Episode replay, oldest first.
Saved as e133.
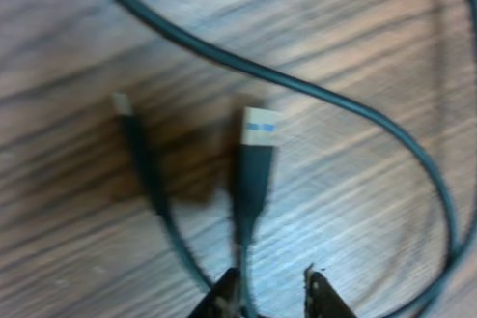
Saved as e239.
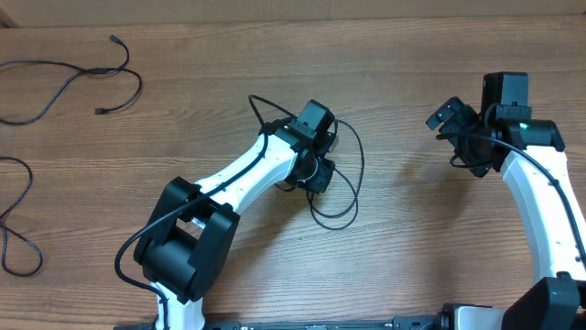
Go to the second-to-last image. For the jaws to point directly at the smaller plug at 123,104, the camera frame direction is up.
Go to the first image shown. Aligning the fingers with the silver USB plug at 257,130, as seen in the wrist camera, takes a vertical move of 1.5 inches up.
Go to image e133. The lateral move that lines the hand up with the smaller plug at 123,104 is 1.9 inches to the left.
